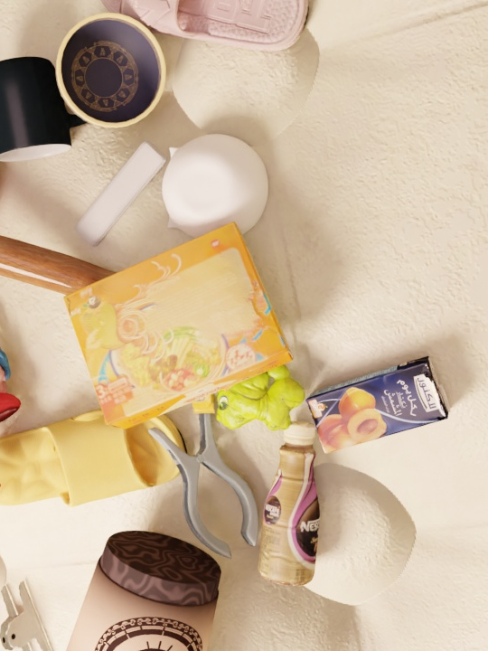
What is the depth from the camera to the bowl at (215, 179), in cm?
86.0
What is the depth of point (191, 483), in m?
0.877
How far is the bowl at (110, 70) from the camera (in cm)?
86.8
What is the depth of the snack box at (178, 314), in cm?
85.3
